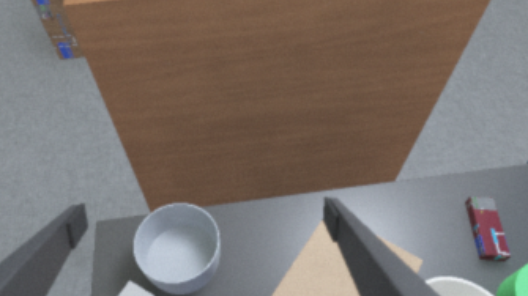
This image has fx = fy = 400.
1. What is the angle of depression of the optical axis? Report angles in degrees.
52
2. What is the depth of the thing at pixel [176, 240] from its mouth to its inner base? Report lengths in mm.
56
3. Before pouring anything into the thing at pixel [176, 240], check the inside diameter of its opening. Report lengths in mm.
111
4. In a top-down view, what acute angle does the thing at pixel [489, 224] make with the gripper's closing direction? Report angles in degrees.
82
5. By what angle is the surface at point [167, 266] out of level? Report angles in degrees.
0
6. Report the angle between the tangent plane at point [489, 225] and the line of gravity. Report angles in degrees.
90
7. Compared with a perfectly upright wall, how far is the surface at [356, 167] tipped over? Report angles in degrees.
0
